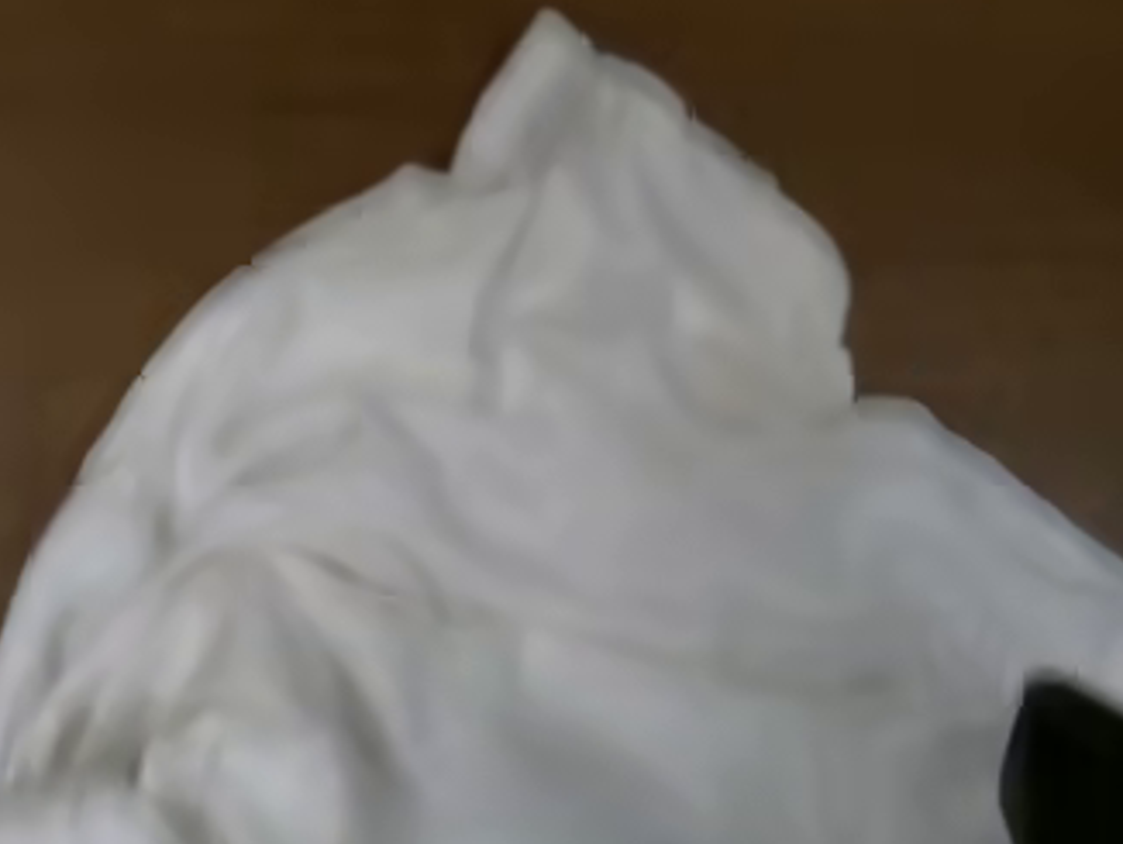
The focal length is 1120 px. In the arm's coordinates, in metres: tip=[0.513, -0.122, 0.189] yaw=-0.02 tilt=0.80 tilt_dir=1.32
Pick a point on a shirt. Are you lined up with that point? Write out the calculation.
Shirt: pixel (542, 542)
Going straight down, the gripper lands at: (283, 715)
Error right in the image ≈ 0.068 m
Error up in the image ≈ 0.045 m
Image right, in the arm's axes = (cos(yaw), sin(yaw)) = (cos(-0.02), sin(-0.02)) = (1.000, -0.020)
Image up, in the arm's axes = (-sin(yaw), cos(yaw)) = (0.020, 1.000)
Move = error right · image right + error up · image up = 0.068 · (1.000, -0.020) + 0.045 · (0.020, 1.000) = (0.069, 0.044) m
New position = tip + move = (0.513, -0.122) + (0.069, 0.044) = (0.582, -0.078) m
Distance to move = √(0.069² + 0.044²) = 0.082 m
Lined up (within 0.02 m)? 0.082 ≥ 0.02, so no
